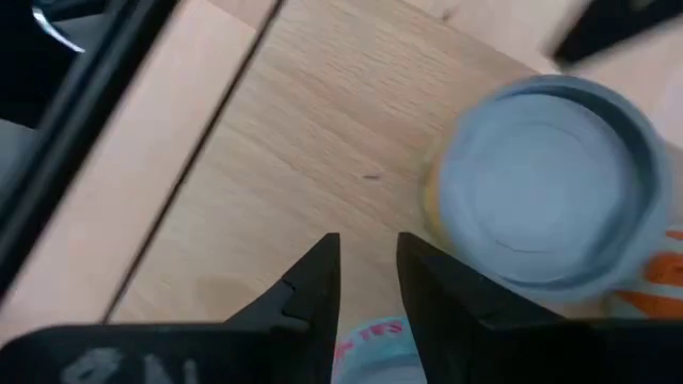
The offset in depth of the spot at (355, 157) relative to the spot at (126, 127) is -2.0 inches.
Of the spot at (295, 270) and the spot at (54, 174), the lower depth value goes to the spot at (295, 270).
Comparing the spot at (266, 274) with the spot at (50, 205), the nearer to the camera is the spot at (266, 274).
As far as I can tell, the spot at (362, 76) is 5.2 inches from the camera.
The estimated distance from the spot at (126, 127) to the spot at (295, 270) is 6.2 inches.
